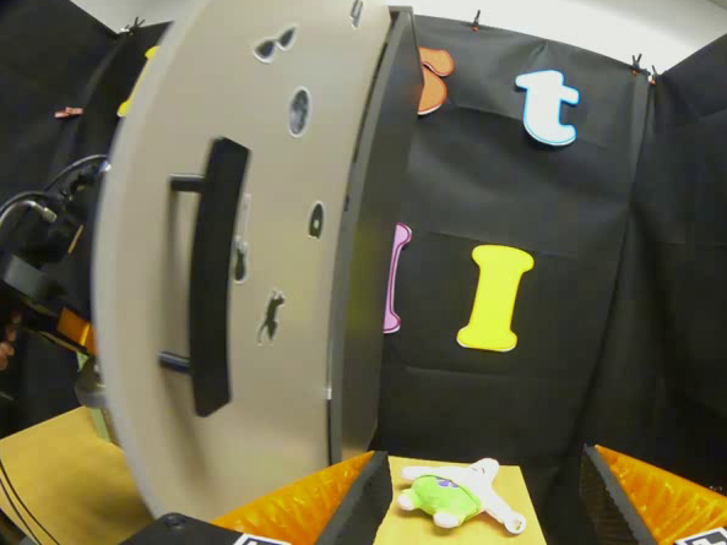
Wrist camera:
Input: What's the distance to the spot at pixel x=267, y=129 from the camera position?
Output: ~260 mm
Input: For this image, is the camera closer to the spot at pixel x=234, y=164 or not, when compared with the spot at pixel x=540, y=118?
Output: Yep
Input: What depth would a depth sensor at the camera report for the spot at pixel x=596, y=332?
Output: ~969 mm
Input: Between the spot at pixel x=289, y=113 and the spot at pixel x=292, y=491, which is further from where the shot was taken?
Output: The spot at pixel x=289, y=113
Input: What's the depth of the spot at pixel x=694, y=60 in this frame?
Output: ~634 mm
